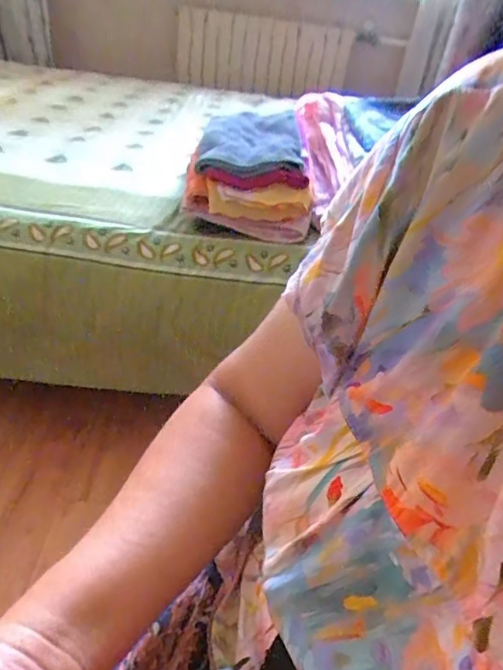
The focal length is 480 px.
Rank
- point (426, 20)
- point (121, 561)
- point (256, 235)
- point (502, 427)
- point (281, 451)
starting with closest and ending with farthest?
point (502, 427), point (121, 561), point (281, 451), point (256, 235), point (426, 20)

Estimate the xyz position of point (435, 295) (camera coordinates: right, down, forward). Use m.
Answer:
(0.083, -0.018, 0.219)

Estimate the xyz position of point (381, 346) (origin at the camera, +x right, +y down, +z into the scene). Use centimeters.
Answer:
(6.4, 0.5, 23.6)

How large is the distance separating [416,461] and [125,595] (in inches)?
7.04

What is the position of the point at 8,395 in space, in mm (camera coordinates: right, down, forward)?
(-500, 125, 994)

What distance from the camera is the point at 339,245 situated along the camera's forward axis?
0.251 metres

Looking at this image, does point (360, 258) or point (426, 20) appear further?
point (426, 20)

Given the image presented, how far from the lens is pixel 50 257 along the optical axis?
86.7cm

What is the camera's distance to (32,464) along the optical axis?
1014mm

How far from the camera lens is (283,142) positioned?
890 mm

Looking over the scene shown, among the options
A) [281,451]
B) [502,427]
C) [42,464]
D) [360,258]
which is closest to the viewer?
[502,427]

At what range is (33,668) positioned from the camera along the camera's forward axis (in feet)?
0.728

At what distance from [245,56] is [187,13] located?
380 millimetres

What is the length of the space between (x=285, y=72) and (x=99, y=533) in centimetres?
223.7

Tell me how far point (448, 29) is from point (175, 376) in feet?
6.059

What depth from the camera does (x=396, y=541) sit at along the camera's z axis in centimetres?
20.9

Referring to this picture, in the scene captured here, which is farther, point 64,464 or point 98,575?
point 64,464

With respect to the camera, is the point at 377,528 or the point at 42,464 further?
the point at 42,464

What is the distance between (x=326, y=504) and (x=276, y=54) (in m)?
2.165

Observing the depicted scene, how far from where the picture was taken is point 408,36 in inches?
73.48

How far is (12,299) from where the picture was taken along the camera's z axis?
35.08 inches

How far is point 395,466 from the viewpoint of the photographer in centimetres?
21.2

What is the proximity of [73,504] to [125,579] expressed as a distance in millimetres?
743
